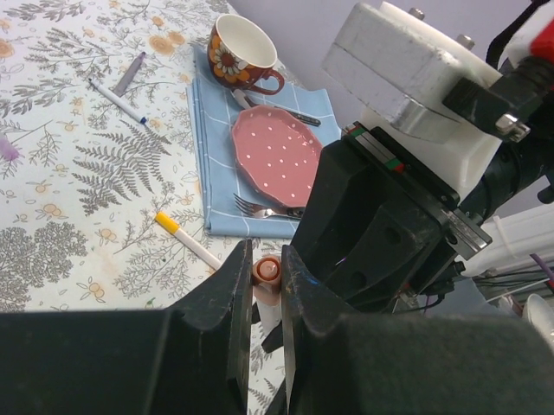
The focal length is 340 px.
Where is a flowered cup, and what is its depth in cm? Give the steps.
Location: (253, 49)
Endpoints: (207, 47), (276, 59)
Apparent size = √((276 − 207)² + (59 − 47)²) = 70 px
True size ≈ 11.3 cm
Depth = focal length × true size / apparent size = 340 × 11.3 / 70 = 54.9 cm
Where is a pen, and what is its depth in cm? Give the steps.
Location: (95, 82)
Endpoints: (88, 79), (145, 122)
Apparent size = √((145 − 88)² + (122 − 79)²) = 71 px
True size ≈ 8.9 cm
Depth = focal length × true size / apparent size = 340 × 8.9 / 71 = 42.6 cm
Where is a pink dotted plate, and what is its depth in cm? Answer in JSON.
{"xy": [278, 149], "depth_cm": 57.2}
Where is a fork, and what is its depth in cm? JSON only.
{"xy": [251, 209], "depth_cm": 49.0}
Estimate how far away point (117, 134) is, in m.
0.431
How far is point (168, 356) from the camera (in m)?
0.038
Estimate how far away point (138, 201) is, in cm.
40.9
